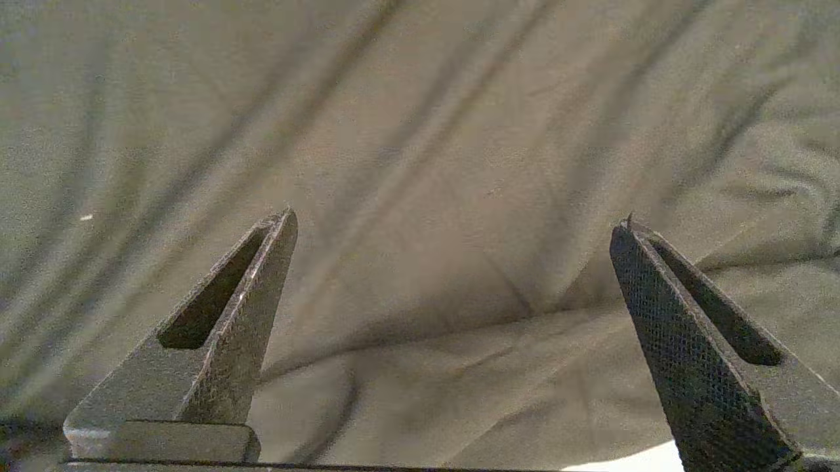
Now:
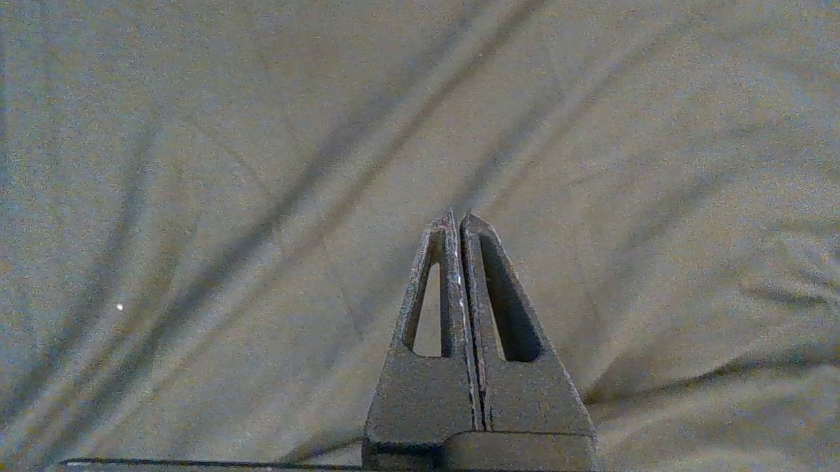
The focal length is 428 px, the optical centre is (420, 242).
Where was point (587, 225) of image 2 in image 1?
[548, 135]
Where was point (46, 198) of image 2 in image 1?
[2, 113]
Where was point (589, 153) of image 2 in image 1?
[547, 62]
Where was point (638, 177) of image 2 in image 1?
[597, 86]
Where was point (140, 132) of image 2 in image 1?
[94, 46]
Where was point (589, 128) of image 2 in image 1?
[546, 38]
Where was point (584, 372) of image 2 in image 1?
[554, 282]
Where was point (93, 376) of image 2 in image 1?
[64, 292]
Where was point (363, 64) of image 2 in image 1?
out of view
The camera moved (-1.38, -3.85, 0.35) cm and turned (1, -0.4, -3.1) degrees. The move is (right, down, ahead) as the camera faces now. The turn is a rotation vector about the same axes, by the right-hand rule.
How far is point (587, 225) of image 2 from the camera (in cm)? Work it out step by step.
Same point in image 1: (548, 135)
Lens distortion: small
Corrected for the turn = (548, 135) rotated by (-1, 0.4, 3.1) degrees = (556, 150)
Disparity in y = 150 − 225 = -75 px
Pixels from centre = 150 − 242 = -92 px
Depth = (focal length × move down − pixels from centre × move ahead) ÷ disparity = (428 × (-3.85) − (-92) × 0.35) ÷ (-75) = (-1647.8 − (-32.2)) ÷ (-75) = -1615.6 ÷ (-75) = 21.5 cm
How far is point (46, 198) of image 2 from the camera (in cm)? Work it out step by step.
Same point in image 1: (2, 113)
Lens distortion: small
Corrected for the turn = (2, 113) rotated by (-1, 0.4, 3.1) degrees = (17, 100)
Disparity in y = 100 − 198 = -98 px
Pixels from centre = 100 − 242 = -142 px
Depth = (focal length × move down − pixels from centre × move ahead) ÷ disparity = (428 × (-3.85) − (-142) × 0.35) ÷ (-98) = (-1647.8 − (-49.7)) ÷ (-98) = -1598.1 ÷ (-98) = 16.3 cm
